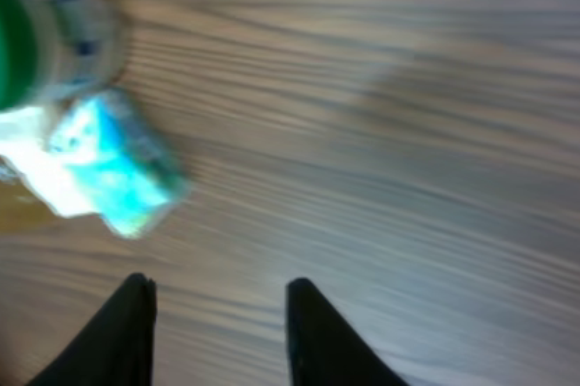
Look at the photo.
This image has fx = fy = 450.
the teal packet at <110, 149> measured length	3.2 inches.
estimated width of the teal packet at <110, 149>	2.1 inches.
